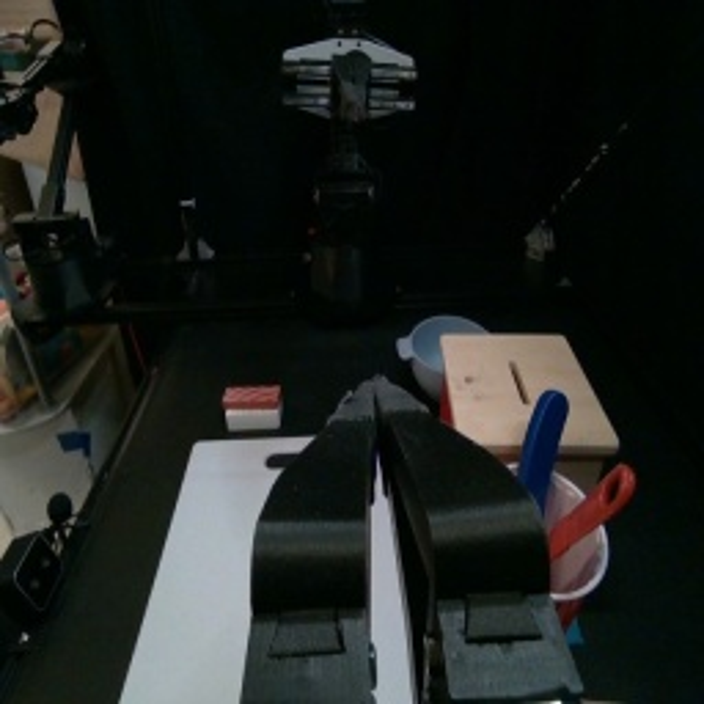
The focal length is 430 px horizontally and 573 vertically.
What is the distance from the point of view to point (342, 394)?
0.63m

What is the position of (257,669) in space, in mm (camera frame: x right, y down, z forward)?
(-15, 37, 66)

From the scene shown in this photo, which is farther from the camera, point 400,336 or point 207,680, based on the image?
point 400,336

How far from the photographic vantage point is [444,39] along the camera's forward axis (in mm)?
754

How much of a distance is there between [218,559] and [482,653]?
0.43m

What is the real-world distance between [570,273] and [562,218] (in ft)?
0.29

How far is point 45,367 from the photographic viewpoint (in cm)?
75.6

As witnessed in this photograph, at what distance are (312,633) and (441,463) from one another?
0.119 feet

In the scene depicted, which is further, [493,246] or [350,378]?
[493,246]

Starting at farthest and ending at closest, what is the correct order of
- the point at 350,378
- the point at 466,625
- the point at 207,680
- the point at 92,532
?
1. the point at 350,378
2. the point at 92,532
3. the point at 207,680
4. the point at 466,625

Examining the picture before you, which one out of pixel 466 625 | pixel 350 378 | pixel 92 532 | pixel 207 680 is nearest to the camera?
pixel 466 625

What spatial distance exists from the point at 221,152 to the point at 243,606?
0.62 m

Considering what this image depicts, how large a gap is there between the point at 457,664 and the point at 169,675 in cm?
38.5

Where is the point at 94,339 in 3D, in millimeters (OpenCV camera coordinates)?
(-520, -20, 853)

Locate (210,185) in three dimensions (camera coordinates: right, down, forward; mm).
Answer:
(-279, -242, 827)

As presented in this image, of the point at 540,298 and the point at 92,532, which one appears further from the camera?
the point at 540,298

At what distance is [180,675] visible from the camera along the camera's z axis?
1.195 feet

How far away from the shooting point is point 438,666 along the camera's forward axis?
2.87 inches

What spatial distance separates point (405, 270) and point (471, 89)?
0.28 metres

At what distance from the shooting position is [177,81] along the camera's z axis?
29.95 inches

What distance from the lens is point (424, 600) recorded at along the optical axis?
0.10 meters

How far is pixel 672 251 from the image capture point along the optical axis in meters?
0.58

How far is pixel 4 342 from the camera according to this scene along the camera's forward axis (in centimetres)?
72.7
